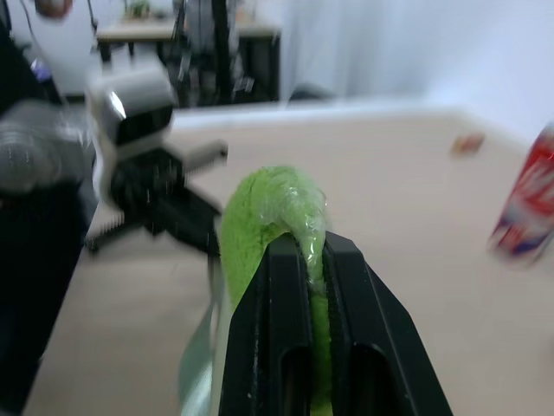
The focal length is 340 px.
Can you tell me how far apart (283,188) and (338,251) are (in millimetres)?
28

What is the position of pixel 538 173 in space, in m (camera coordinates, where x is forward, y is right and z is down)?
(0.333, 0.262, -0.034)

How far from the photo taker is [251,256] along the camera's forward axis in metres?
0.104

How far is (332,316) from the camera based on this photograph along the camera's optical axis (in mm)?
68

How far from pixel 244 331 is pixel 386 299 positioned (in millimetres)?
29

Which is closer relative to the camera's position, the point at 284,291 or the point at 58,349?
the point at 284,291

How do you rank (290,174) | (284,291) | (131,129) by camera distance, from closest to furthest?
(284,291), (290,174), (131,129)

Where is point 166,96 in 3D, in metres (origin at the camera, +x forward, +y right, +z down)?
(0.219, -0.069, -0.072)

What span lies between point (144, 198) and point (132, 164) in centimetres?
2.6

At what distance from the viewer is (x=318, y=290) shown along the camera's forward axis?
7.7 cm

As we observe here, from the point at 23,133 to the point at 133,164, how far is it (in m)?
0.104

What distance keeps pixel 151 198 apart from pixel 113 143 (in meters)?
0.043

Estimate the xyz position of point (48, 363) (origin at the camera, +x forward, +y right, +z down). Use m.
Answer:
(0.274, -0.183, 0.126)

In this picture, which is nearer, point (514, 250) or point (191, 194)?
point (191, 194)

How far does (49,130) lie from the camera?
0.270m

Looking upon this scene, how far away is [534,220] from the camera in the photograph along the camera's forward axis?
35.6cm

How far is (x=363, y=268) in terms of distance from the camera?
73 millimetres

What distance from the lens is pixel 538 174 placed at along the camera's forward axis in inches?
13.14

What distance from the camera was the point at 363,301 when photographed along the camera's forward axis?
0.215ft

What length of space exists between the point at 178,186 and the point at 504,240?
0.357 metres

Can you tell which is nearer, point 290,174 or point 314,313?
point 314,313

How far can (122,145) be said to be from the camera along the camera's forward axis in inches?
8.73

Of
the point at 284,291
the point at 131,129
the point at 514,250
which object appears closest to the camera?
the point at 284,291
